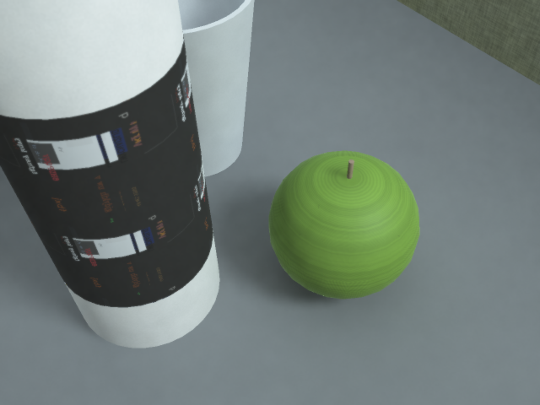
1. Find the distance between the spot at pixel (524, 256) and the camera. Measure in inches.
approx. 12.2 inches
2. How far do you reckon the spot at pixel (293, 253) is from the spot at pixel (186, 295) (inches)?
approx. 2.1 inches
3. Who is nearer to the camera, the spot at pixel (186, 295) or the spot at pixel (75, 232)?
the spot at pixel (75, 232)
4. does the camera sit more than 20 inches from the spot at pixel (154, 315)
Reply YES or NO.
NO
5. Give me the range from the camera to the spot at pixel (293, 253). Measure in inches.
approx. 10.2 inches
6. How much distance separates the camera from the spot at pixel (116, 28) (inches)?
approx. 6.0 inches
